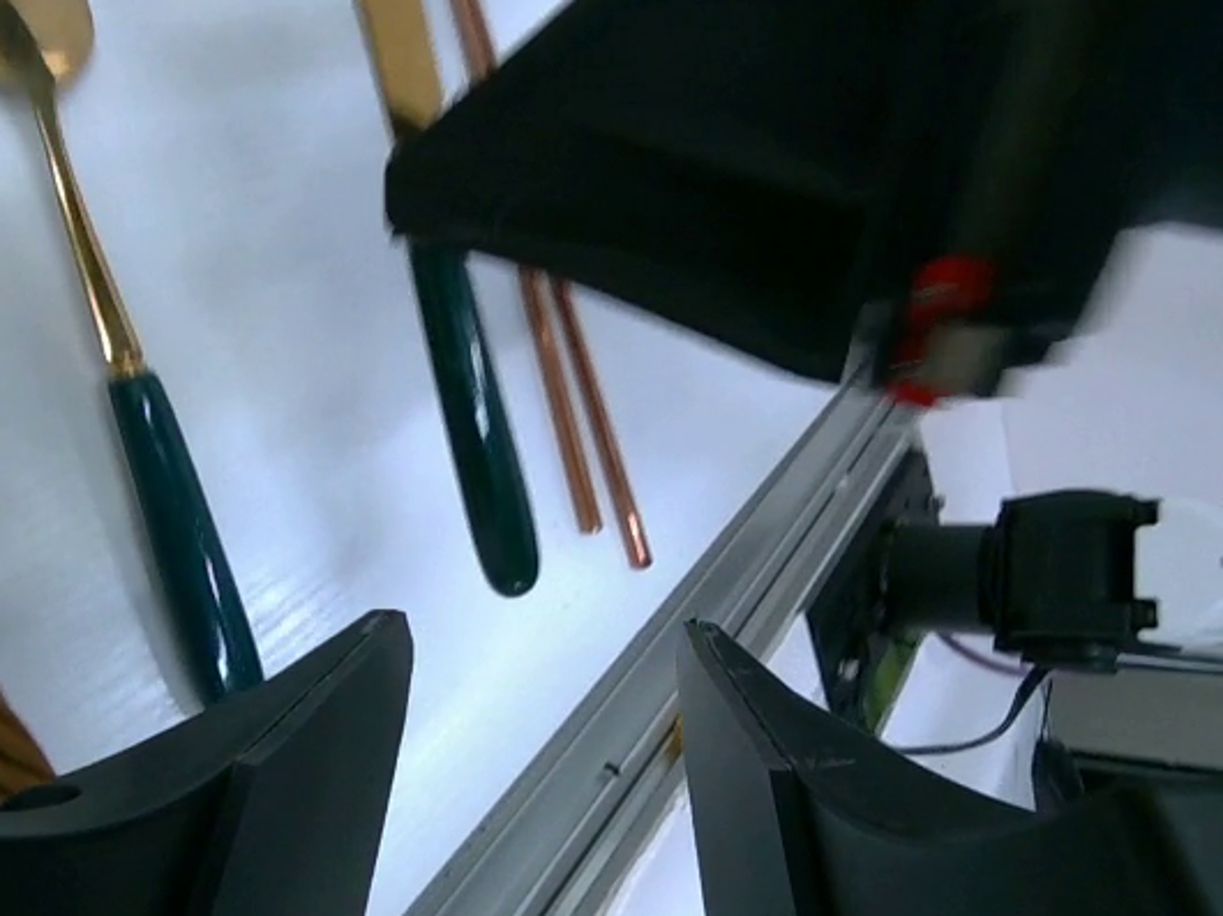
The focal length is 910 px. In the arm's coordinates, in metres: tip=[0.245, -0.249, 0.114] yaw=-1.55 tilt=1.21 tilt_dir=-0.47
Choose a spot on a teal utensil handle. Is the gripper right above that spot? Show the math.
Teal utensil handle: pixel (211, 624)
Going straight down, the gripper lands at: (231, 626)
Error right in the image ≈ -0.005 m
Error up in the image ≈ 0.000 m
Image right, in the arm's axes = (cos(yaw), sin(yaw)) = (cos(-1.55), sin(-1.55)) = (0.021, -1.000)
Image up, in the arm's axes = (-sin(yaw), cos(yaw)) = (1.000, 0.021)
Move = error right · image right + error up · image up = -0.005 · (0.021, -1.000) + 0.000 · (1.000, 0.021) = (0.000, 0.005) m
New position = tip + move = (0.245, -0.249) + (0.000, 0.005) = (0.245, -0.244) m
Length of the move = √(0.000² + 0.005²) = 0.005 m
Lined up (within 0.02 m)? 0.005 < 0.02, so yes
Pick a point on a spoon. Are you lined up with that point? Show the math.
Spoon: pixel (14, 28)
Going straight down, the gripper lands at: (231, 626)
Error right in the image ≈ -0.051 m
Error up in the image ≈ 0.119 m
Image right, in the arm's axes = (cos(yaw), sin(yaw)) = (cos(-1.55), sin(-1.55)) = (0.021, -1.000)
Image up, in the arm's axes = (-sin(yaw), cos(yaw)) = (1.000, 0.021)
Move = error right · image right + error up · image up = -0.051 · (0.021, -1.000) + 0.119 · (1.000, 0.021) = (0.118, 0.053) m
New position = tip + move = (0.245, -0.249) + (0.118, 0.053) = (0.363, -0.196) m
Length of the move = √(0.118² + 0.053²) = 0.129 m
Lined up (within 0.02 m)? 0.129 ≥ 0.02, so no
